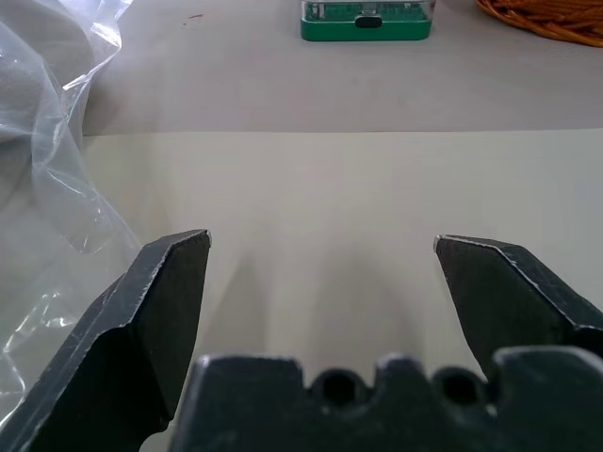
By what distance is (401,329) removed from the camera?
108 millimetres

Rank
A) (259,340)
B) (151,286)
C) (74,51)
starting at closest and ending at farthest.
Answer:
(151,286) < (259,340) < (74,51)

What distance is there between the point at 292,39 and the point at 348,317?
0.209 m

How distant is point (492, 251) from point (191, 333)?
66 mm

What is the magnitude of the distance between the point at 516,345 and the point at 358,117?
143 mm

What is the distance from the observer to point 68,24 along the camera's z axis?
178 millimetres

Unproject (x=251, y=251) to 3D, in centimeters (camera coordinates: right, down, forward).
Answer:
(-1.6, 0.9, 12.9)

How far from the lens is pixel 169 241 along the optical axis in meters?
0.078

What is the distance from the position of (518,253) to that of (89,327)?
0.259 feet

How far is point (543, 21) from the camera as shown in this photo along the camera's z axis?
242 mm

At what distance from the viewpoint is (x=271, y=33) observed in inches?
10.13

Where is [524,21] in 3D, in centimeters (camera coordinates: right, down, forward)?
(15.0, -13.6, 24.5)

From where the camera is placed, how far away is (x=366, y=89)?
0.209 metres

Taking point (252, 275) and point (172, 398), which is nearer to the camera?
point (172, 398)

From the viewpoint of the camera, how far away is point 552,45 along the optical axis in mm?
242

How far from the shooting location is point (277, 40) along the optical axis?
9.86 inches

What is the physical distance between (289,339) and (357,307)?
0.023 m

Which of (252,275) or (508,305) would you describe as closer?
(508,305)

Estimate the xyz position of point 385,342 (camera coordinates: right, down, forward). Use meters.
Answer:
(0.025, 0.033, 0.106)

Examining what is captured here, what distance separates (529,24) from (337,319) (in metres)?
0.252

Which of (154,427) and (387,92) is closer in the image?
(154,427)

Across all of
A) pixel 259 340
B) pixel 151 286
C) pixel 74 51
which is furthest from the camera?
pixel 74 51

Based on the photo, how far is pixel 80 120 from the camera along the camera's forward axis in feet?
0.505
